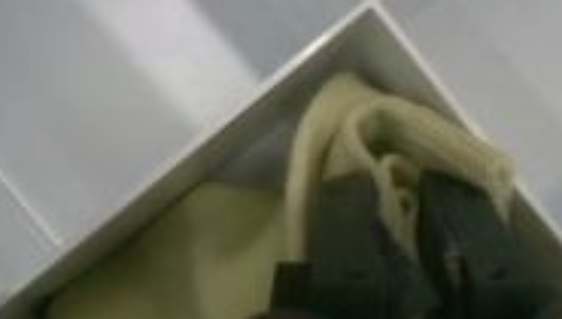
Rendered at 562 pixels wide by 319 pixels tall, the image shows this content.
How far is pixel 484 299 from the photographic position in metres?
0.066

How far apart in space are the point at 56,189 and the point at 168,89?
3.2cm

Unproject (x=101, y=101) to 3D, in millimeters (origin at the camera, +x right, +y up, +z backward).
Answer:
(-38, 12, -145)

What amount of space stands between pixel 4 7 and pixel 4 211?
43 millimetres

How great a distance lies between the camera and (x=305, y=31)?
13.4cm

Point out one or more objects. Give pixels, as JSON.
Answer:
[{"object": "cream sock", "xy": [359, 144]}, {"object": "dividers", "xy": [192, 174]}]

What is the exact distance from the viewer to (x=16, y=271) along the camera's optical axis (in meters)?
0.124

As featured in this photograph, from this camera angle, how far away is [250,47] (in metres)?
0.147

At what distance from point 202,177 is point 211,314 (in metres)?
0.028

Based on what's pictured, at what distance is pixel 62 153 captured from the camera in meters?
0.143

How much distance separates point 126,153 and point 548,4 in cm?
10.1

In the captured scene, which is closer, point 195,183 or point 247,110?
point 247,110

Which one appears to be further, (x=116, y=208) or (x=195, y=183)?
(x=195, y=183)

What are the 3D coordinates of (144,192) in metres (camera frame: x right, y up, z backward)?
(-0.019, -0.005, -0.096)

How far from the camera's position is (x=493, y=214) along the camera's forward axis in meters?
0.079

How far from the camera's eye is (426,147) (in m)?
0.086

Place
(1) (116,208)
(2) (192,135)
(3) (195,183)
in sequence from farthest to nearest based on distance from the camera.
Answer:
1. (2) (192,135)
2. (3) (195,183)
3. (1) (116,208)

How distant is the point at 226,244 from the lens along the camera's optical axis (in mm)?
117
